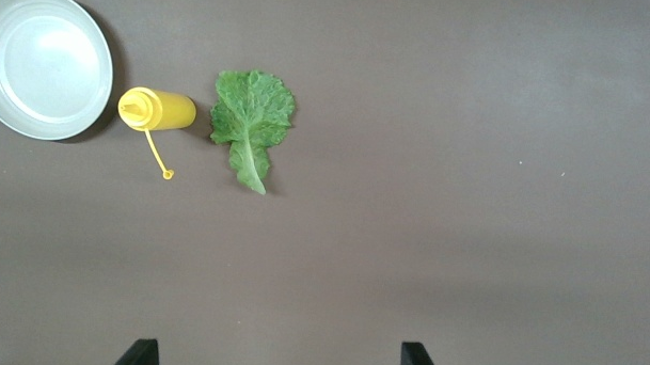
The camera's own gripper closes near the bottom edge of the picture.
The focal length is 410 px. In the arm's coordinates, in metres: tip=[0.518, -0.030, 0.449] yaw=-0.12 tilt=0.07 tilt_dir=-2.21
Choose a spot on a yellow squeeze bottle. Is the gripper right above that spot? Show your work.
Yellow squeeze bottle: pixel (148, 109)
Where the gripper would land: (311, 187)
Offset right in the picture ≈ -0.171 m
Offset up in the picture ≈ 0.110 m
Picture right, in the arm's axes = (cos(yaw), sin(yaw)) = (cos(-0.12), sin(-0.12)) = (0.993, -0.120)
Picture up, in the arm's axes = (-sin(yaw), cos(yaw)) = (0.120, 0.993)
Move = offset right · picture right + offset up · picture up = -0.171 · (0.993, -0.120) + 0.110 · (0.120, 0.993) = (-0.157, 0.130) m
New position = tip + move = (0.518, -0.030) + (-0.157, 0.130) = (0.361, 0.100) m
Length of the move = √((-0.157)² + 0.130²) = 0.204 m
Lined up (within 0.02 m)? 0.204 ≥ 0.02, so no
